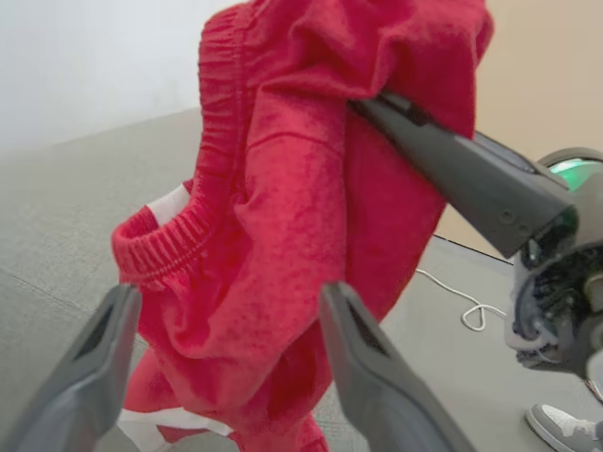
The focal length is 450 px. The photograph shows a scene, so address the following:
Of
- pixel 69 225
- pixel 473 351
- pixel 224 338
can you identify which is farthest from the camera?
pixel 473 351

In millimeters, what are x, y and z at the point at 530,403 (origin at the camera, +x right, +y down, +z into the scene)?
(525, 413, 1102)

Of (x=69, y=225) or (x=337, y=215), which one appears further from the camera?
(x=69, y=225)

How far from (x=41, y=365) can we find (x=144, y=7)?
36.72 inches

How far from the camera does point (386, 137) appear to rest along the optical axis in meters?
0.17

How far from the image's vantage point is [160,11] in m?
1.09

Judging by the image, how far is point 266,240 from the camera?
14.9 centimetres

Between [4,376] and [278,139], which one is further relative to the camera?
[4,376]

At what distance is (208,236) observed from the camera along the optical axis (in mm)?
162

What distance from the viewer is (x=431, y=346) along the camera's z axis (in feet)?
3.84

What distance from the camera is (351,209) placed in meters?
0.18

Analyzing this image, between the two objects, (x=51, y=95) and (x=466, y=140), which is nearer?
(x=466, y=140)

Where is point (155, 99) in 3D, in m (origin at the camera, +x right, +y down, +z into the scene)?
(-0.402, -0.350, 1.219)

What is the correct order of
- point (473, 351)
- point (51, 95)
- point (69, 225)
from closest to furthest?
point (69, 225) → point (51, 95) → point (473, 351)

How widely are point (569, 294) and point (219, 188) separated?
123 mm

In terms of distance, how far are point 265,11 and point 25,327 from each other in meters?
0.35

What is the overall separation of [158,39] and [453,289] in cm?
108.5

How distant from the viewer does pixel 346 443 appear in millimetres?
359

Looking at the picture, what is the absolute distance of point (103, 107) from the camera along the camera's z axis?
1.00 meters

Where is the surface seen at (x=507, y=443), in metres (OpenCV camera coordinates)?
(0.421, 0.448, 0.965)

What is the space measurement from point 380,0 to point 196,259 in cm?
10.5

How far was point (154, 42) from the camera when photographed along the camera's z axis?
3.653 ft

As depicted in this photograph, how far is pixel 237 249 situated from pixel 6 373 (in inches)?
13.15
